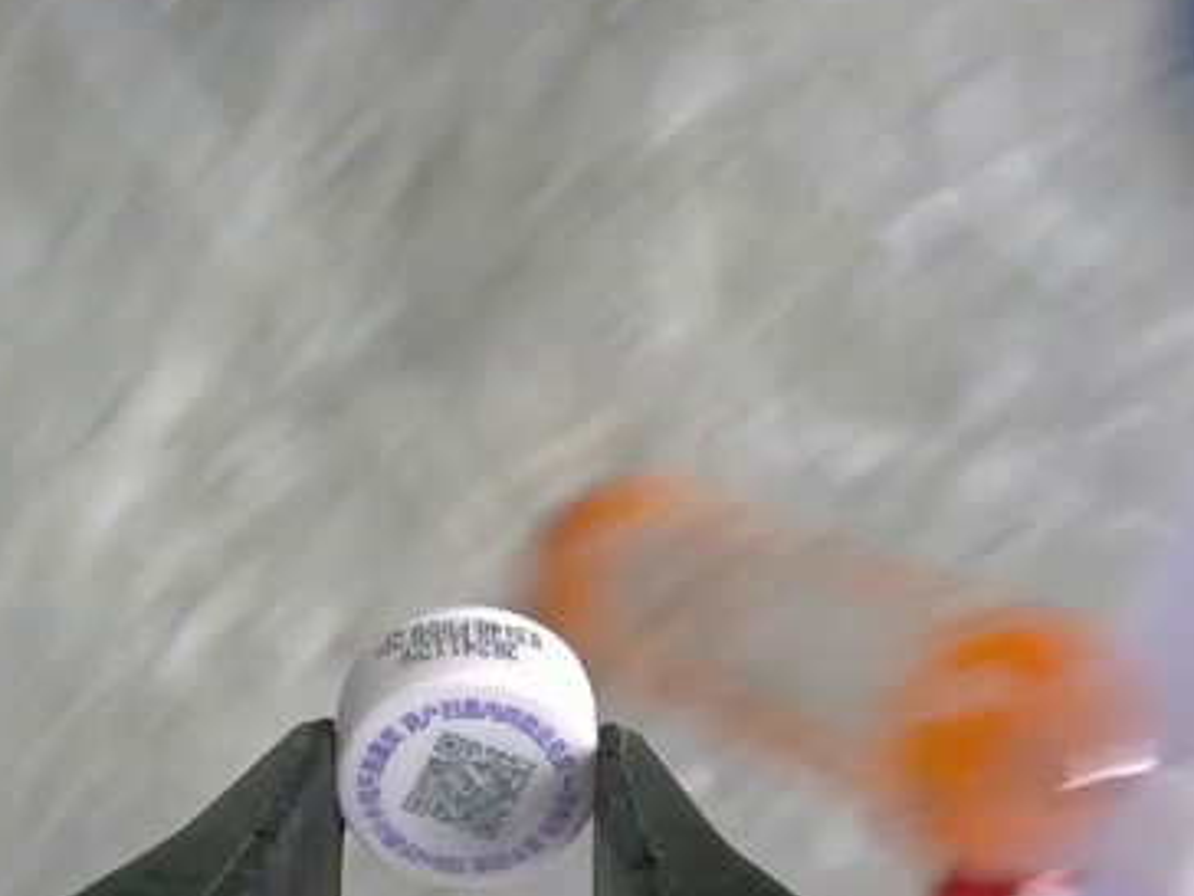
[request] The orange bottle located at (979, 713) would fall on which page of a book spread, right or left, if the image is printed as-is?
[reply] right
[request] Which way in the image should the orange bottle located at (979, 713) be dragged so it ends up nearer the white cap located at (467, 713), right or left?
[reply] left
